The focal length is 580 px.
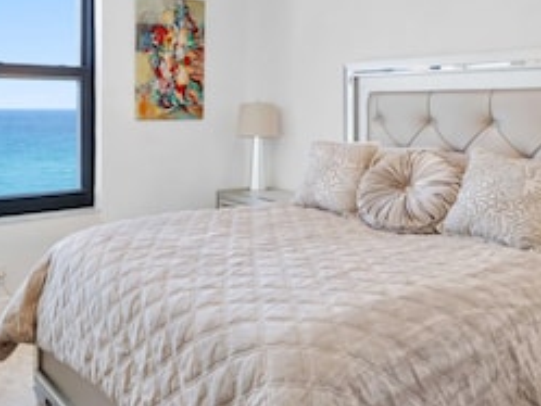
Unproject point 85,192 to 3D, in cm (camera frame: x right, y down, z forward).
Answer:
(-130, -8, 393)

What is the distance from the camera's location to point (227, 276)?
1.97m

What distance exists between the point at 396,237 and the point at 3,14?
8.75 ft

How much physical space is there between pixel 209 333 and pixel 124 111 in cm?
262

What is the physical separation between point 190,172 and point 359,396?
306cm

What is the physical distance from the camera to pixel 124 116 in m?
3.91

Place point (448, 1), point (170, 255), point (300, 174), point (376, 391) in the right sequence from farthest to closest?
point (300, 174), point (448, 1), point (170, 255), point (376, 391)

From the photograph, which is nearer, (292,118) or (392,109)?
(392,109)

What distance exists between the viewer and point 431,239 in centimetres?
267

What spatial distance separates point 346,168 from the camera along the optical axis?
322 centimetres

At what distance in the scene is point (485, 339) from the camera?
1848mm

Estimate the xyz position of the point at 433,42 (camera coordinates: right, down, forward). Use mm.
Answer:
(903, -945, 3470)

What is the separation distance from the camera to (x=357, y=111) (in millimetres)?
3824

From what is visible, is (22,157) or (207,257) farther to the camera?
(22,157)

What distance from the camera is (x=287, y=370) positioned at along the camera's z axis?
1452 millimetres

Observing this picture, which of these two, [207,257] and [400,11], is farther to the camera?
[400,11]

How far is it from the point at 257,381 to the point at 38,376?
1437mm

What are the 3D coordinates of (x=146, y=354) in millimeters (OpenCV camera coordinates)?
(-376, 432, 1750)

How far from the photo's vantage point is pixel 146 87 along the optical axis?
3.98 m

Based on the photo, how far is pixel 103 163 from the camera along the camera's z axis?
12.6ft

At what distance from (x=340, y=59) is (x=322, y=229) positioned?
1588mm

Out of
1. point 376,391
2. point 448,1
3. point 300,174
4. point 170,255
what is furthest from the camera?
point 300,174

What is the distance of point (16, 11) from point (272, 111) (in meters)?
1.95
